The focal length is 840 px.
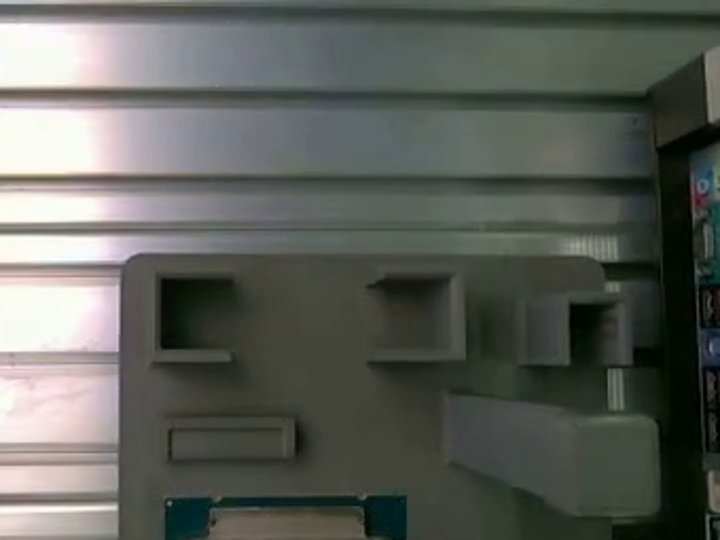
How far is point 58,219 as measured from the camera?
362 millimetres

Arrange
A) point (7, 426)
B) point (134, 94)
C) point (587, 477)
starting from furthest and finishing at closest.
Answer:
point (134, 94) → point (7, 426) → point (587, 477)

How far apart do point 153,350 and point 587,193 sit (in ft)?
0.71

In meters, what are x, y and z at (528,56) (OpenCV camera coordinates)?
(0.077, -0.100, 0.412)

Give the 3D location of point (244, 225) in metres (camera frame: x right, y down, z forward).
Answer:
(-0.053, -0.020, 0.378)

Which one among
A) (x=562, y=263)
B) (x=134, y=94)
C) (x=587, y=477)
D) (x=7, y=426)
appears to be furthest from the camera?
(x=562, y=263)

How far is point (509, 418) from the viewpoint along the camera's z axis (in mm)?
304

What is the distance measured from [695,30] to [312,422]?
0.26 m

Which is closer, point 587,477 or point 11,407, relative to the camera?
point 587,477

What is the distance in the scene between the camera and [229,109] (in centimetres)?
38.2

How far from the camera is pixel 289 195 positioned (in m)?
0.38

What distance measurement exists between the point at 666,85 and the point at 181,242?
0.734ft

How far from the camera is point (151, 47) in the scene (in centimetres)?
37.7

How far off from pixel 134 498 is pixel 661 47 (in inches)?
12.68

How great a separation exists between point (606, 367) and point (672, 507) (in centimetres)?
6.8

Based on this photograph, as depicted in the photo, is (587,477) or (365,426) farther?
(365,426)

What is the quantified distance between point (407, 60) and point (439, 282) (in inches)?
4.41

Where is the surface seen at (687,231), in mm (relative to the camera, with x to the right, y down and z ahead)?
(143, -17, 396)

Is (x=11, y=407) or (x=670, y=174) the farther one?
(x=670, y=174)

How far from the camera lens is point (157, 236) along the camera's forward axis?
1.215 feet

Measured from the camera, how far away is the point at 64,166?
14.35 inches

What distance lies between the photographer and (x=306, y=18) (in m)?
0.39

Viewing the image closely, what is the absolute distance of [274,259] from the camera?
0.37m
